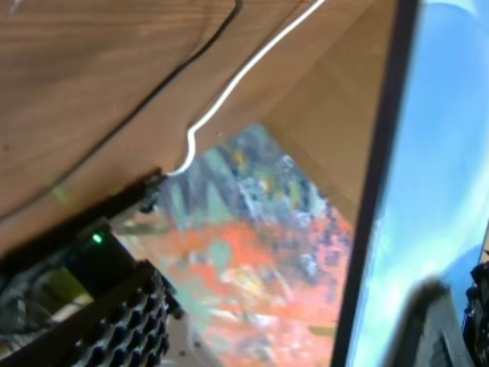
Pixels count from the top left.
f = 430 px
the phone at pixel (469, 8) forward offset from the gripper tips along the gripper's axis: 5.5cm
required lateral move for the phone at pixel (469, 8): right
